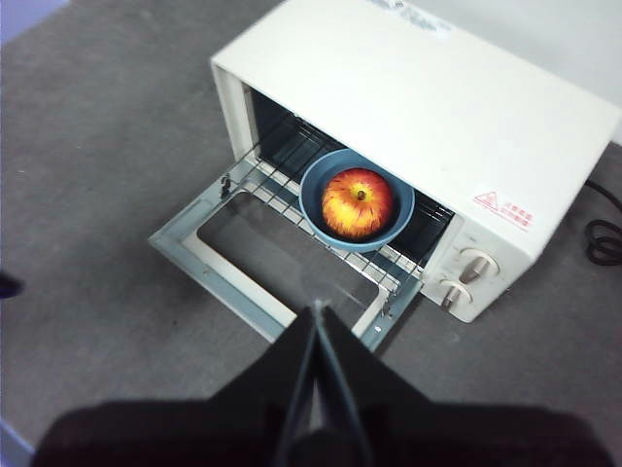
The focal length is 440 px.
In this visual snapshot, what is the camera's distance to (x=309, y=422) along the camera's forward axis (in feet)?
0.368

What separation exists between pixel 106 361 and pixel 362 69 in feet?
1.389

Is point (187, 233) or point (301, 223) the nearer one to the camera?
point (187, 233)

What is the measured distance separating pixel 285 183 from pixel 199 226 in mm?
120

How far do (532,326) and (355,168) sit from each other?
292 millimetres

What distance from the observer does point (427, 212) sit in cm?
52.8

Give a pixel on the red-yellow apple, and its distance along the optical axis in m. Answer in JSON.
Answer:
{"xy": [357, 202], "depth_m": 0.434}

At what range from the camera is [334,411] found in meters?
0.095

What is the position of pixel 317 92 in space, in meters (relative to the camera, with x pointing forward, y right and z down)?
(0.423, -0.002, -0.134)

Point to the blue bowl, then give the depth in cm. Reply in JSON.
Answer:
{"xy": [330, 215], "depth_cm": 44.2}

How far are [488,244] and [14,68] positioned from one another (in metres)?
0.771

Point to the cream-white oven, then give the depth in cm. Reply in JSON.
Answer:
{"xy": [438, 108], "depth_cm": 41.8}

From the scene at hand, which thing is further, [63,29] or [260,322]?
[63,29]

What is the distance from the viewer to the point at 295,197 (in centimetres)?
57.5

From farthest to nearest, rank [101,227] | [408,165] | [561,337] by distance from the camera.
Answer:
[101,227]
[561,337]
[408,165]

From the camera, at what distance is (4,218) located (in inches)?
22.74

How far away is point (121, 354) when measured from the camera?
0.501 m

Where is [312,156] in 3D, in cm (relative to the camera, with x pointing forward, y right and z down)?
(60.8, -0.9, -10.6)

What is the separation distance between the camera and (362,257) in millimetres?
528

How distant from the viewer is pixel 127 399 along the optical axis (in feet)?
1.572
